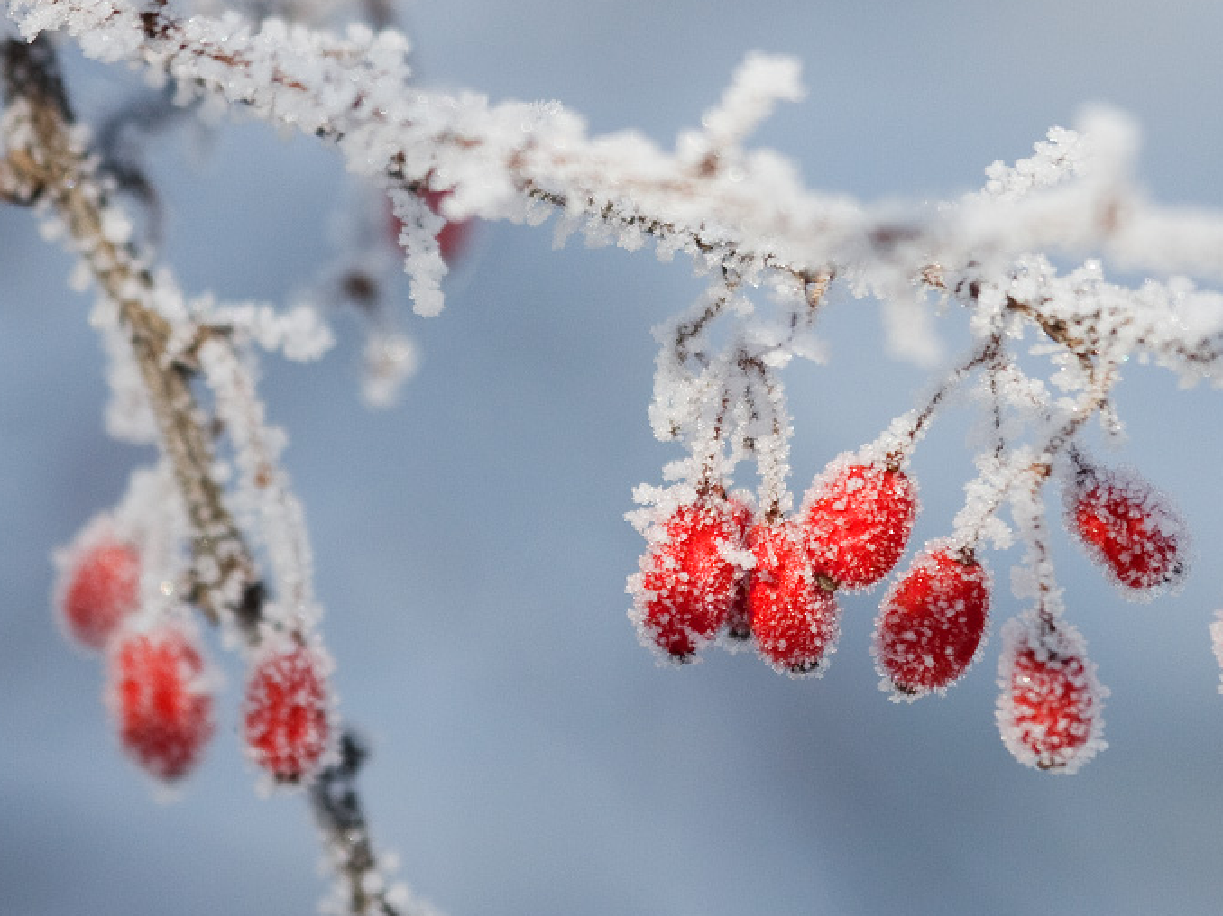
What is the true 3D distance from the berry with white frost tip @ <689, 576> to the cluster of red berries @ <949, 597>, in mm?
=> around 17 mm
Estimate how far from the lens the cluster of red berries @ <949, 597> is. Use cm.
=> around 9.5 cm
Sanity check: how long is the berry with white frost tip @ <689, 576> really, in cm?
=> around 1.1 cm
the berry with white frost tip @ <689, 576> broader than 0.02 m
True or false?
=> false
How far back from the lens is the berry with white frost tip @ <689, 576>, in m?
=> around 0.095 m
